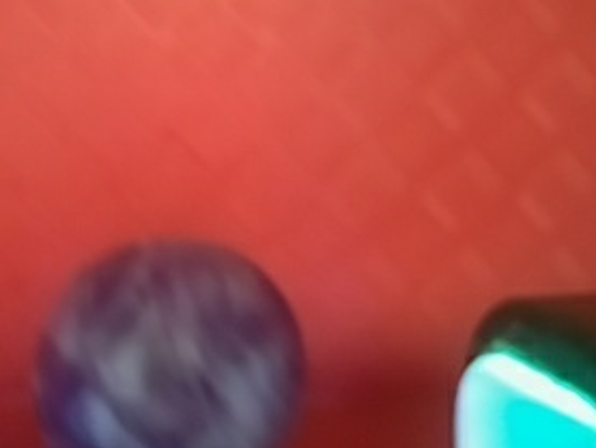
Euclidean distance the surface at (517, 272) to the surface at (328, 98): 3.1 cm
the surface at (119, 354) depth: 6.2 cm
more distant of the surface at (145, 358) / the surface at (336, 248): the surface at (336, 248)
camera range to the surface at (323, 110): 8.4 cm
measured depth of the surface at (196, 74): 8.2 cm
true distance the surface at (336, 248) to the surface at (196, 74): 2.6 cm
distance from the surface at (323, 110) to the surface at (145, 358): 3.7 cm
